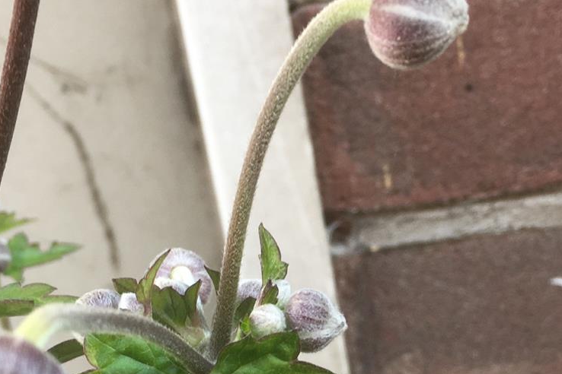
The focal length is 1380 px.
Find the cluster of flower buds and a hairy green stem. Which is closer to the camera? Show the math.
Cluster of flower buds: pixel (293, 315), depth: about 21.3 cm
Hairy green stem: pixel (263, 139), depth: about 18.8 cm
Depths: 18.8 < 21.3
Answer: hairy green stem
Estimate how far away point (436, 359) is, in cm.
30.1
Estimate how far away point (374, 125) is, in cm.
27.9
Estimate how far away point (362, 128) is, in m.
0.279
